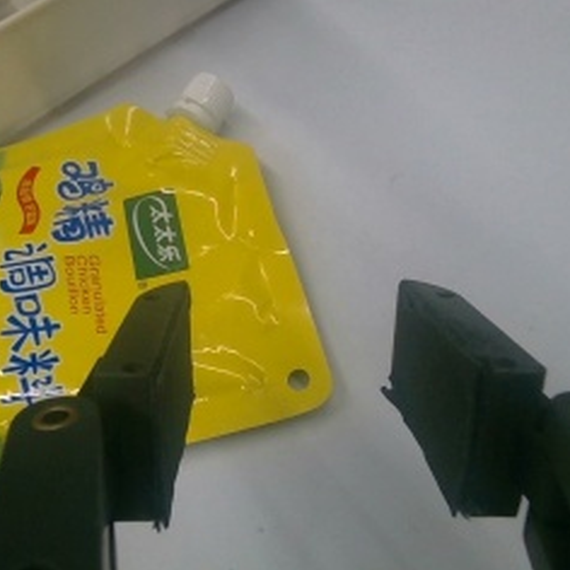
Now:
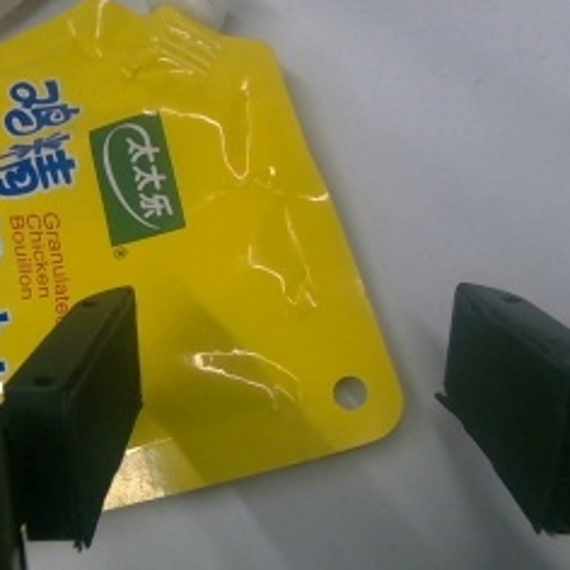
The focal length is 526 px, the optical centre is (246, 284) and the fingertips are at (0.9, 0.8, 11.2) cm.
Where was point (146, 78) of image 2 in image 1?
[164, 165]
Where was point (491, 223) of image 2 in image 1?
[395, 273]
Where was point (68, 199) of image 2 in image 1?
[107, 246]
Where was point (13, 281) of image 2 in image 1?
[64, 301]
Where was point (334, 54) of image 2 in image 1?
[296, 154]
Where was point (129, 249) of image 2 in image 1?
[148, 283]
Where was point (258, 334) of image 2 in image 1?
[238, 341]
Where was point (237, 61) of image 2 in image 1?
[229, 156]
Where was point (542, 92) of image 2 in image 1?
[433, 188]
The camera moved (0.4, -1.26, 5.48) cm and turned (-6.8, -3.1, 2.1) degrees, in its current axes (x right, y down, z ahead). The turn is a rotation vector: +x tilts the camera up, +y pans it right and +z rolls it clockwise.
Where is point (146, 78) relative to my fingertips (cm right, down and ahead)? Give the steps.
Same point in image 1: (164, 165)
Lens distortion: small
Without the rotation = (164, 165) rotated by (6.8, 3.1, -2.1) degrees = (185, 101)
Parallax in x = 185 - 146 = 39 px
Pixels from centre = 185 - 246 = -61 px
Depth = (focal length * move right - pixels from centre * move ahead) / parallax = (526 * 0.4 - (-61) * 5.48) / 39 = (210.4 - (-334.28)) / 39 = 544.68 / 39 = 14.0 cm
Right of the camera = (x - centre x) * depth / focal length = (146 - 246) * 14.0 / 526 = -2.7 cm
Down from the camera = (y - centre y) * depth / focal length = (78 - 284) * 14.0 / 526 = -5.5 cm
Offset = (right, down, depth) - fingertips = (-2.7, -5.5, 14.0) - (0.9, 0.8, 11.2) = (-3.6, -6.3, 2.8) cm
Between the fingers? no
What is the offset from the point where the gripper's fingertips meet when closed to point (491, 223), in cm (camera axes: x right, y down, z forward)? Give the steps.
Same point in image 1: (395, 273)
Lens distortion: small
Without the rotation = (395, 273) rotated by (6.8, 3.1, -2.1) degrees = (426, 203)
Parallax in x = 426 - 491 = -65 px
Pixels from centre = 426 - 246 = 180 px
Depth = (focal length * move right - pixels from centre * move ahead) / parallax = (526 * 0.4 - 180 * 5.48) / (-65) = (210.4 - 986.4) / (-65) = -776 / (-65) = 11.9 cm
Right of the camera = (x - centre x) * depth / focal length = (491 - 246) * 11.9 / 526 = 5.5 cm
Down from the camera = (y - centre y) * depth / focal length = (223 - 284) * 11.9 / 526 = -1.4 cm
Offset = (right, down, depth) - fingertips = (5.5, -1.4, 11.9) - (0.9, 0.8, 11.2) = (4.6, -2.2, 0.7) cm
Between the fingers? no
